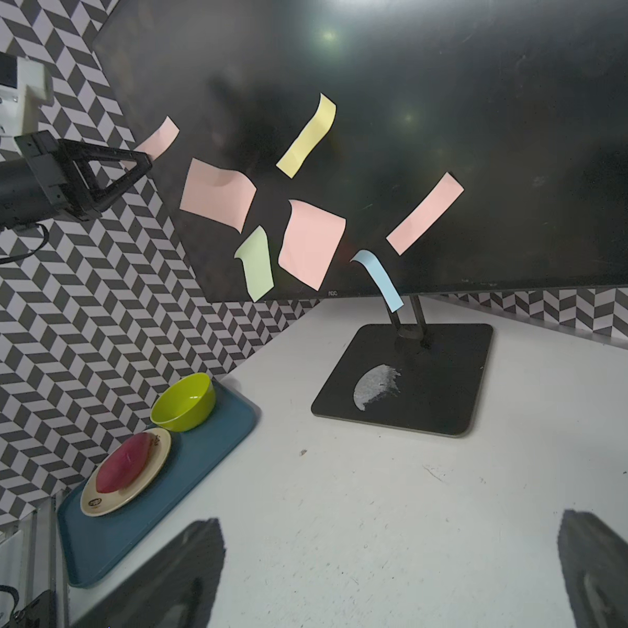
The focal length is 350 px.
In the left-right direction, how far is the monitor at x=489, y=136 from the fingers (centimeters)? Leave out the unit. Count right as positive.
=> 8.7
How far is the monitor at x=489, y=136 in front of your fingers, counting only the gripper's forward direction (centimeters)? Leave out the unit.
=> 21.8
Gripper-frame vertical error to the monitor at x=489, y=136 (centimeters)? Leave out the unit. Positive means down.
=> -9.0
